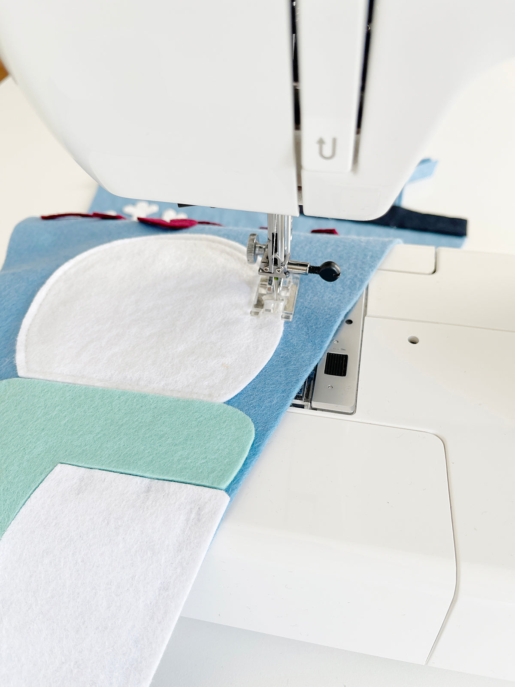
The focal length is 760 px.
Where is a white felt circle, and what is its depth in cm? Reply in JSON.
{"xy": [150, 319], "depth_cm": 34.2}
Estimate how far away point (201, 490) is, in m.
0.29
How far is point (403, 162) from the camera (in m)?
0.26
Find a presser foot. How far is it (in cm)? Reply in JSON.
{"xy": [276, 296], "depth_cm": 33.8}
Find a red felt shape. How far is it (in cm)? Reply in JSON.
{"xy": [170, 223], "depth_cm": 39.3}
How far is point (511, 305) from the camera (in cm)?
35.1
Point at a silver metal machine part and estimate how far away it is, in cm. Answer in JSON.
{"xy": [337, 369], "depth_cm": 33.1}
